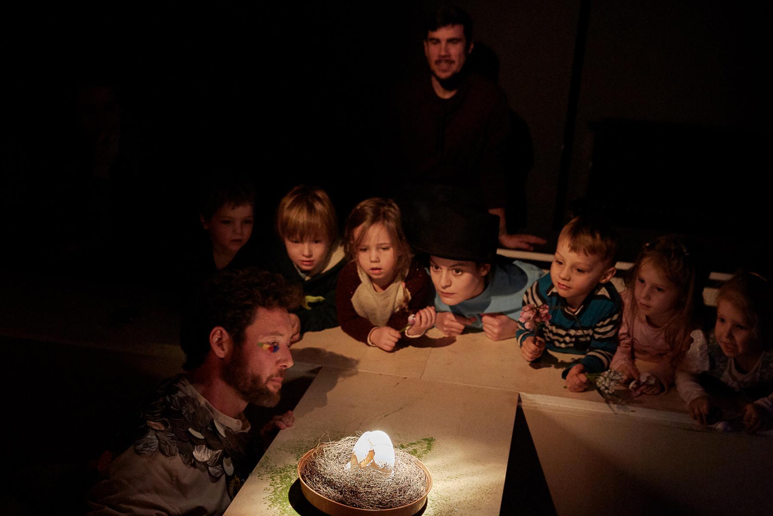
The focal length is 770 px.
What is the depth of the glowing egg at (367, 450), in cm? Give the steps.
Edges: (345, 465), (394, 465)
True span ≈ 14.6 cm
Apparent span = 394 - 345 = 49 px
Distance = focal length * true span / apparent span = 770 * 14.6 / 49 = 229.4 cm
